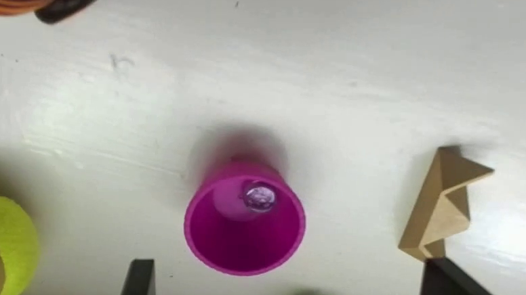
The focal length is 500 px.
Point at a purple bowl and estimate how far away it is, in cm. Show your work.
Pixel: (244, 222)
Edges: (215, 268), (277, 172)
Span in the image = √((277 − 215)² + (268 − 172)²) = 114 px
Actual span ≈ 5.9 cm
Depth = focal length × actual span / span in the image = 500 × 5.9 / 114 = 25.9 cm
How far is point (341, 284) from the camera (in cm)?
30.3
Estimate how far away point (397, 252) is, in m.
0.290
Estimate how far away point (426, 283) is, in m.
0.157
